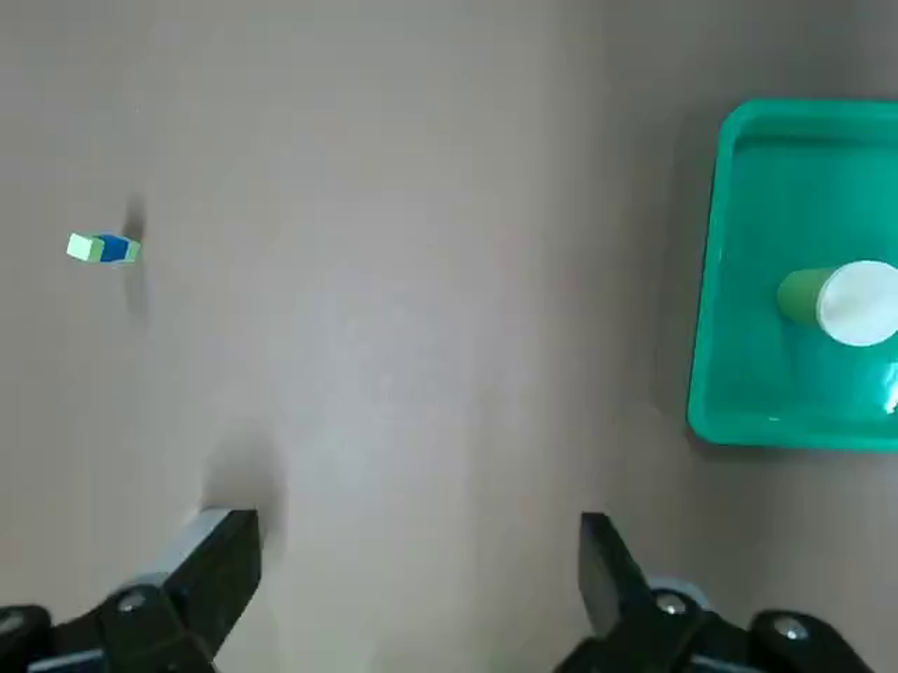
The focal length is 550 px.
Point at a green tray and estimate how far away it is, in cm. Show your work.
Position in the image: (806, 174)
Edges: (792, 445), (800, 101)
Span in the image = √((800 - 792)² + (445 - 101)²) = 344 px
True span ≈ 31.7 cm
Distance = focal length × true span / span in the image = 550 × 31.7 / 344 = 50.7 cm
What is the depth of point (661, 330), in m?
0.547
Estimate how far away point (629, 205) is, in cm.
53.9
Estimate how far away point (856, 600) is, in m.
0.559
